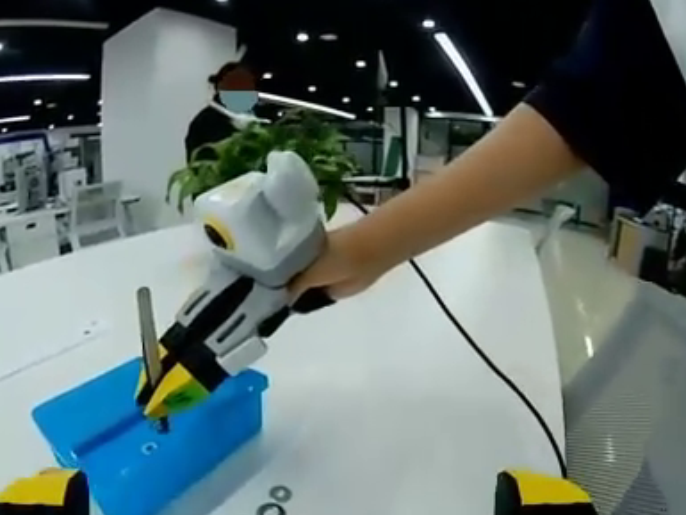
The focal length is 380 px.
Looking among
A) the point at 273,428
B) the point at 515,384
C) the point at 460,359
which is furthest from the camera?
the point at 460,359

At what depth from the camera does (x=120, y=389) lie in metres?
0.270

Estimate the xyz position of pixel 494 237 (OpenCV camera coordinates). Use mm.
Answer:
(563, -85, 1320)

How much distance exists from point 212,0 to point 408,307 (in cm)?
376.3

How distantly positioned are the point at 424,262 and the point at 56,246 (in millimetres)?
2475

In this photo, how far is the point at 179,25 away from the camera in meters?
2.834

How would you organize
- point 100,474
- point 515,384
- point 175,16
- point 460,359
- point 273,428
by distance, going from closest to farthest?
point 100,474, point 273,428, point 515,384, point 460,359, point 175,16

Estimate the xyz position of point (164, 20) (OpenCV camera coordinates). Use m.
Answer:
(-1.508, -2.267, 2.689)

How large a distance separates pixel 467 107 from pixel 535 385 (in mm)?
5895

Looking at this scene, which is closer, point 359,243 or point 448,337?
point 359,243

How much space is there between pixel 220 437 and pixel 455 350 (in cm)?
31.7

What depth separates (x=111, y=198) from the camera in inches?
99.29

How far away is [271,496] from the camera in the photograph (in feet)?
0.722

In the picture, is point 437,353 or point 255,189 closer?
point 255,189

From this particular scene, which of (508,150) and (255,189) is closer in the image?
(255,189)

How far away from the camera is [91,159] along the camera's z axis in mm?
4867

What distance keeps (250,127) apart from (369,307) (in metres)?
0.491

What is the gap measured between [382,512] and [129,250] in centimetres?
94.2

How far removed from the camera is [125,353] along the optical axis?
39.0cm

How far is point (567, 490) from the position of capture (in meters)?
0.079

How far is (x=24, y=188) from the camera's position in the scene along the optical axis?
2.330 meters

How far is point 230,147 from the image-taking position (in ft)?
2.480

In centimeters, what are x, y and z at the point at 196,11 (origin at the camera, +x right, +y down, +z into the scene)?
(-134.4, -257.8, 303.5)
